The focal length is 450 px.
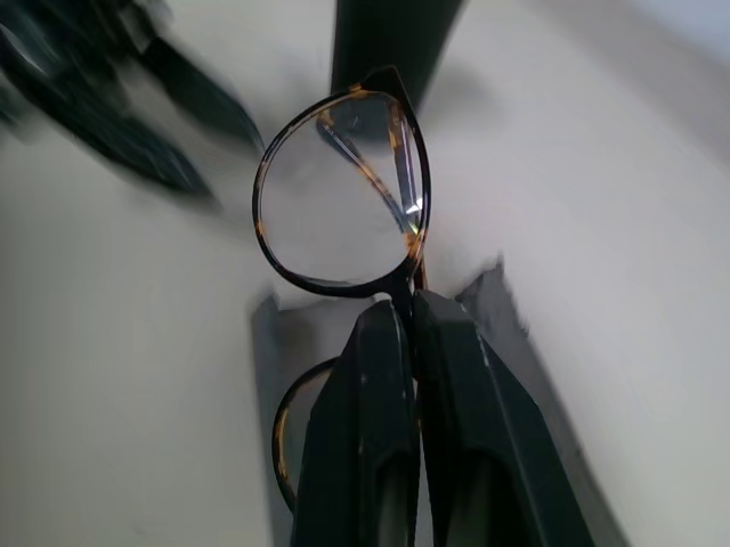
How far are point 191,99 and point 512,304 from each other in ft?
0.609

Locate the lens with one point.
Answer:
(340, 197)

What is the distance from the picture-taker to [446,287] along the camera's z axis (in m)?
0.230

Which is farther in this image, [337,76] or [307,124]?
[337,76]

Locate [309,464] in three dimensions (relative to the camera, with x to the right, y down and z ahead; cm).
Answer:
(-0.7, 2.6, 5.9)

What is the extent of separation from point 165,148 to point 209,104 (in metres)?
0.046

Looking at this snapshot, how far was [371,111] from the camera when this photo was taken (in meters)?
0.125

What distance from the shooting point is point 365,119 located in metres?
0.125

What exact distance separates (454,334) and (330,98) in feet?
0.271

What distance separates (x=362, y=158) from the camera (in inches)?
4.89

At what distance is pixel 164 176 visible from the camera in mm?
174

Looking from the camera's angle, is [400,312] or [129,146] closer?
[400,312]

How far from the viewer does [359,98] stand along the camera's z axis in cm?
12.5

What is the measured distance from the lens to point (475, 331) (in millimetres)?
75

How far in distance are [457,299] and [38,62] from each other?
0.645 ft

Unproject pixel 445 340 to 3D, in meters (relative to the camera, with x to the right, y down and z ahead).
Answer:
(0.014, 0.011, 0.072)

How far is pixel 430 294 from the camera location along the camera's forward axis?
0.092m
